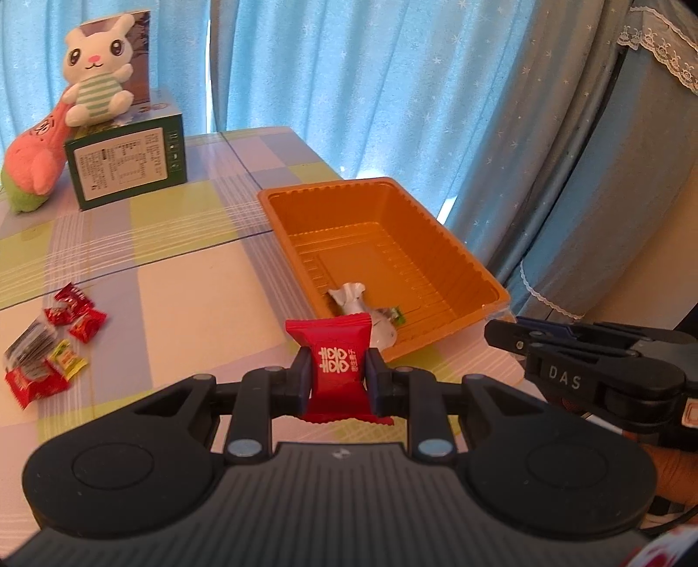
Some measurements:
Question: What's the straight distance from the spot at pixel (453, 63) over to the spot at pixel (130, 188)?
A: 20.2 inches
B: 33.3 inches
C: 90.3 inches
D: 54.8 inches
Answer: B: 33.3 inches

Question: What's the depth to the spot at pixel (222, 106)?
A: 50.2 inches
B: 26.6 inches
Answer: B: 26.6 inches

Question: depth from camera for the spot at pixel (544, 146)
A: 36.1 inches
B: 77.1 inches
Answer: A: 36.1 inches

Question: The spot at pixel (82, 203) nearer to the lens than the spot at pixel (453, 63)?
A: Yes
B: No
Answer: A: Yes

Question: What depth would a depth sensor at the camera report for the spot at pixel (130, 188)?
A: 17.5 inches
B: 8.0 inches
Answer: A: 17.5 inches

Question: Measure how far the spot at pixel (217, 489) and the spot at pixel (411, 499) are from each other.
A: 1.3 inches
B: 0.7 inches
Answer: A: 1.3 inches

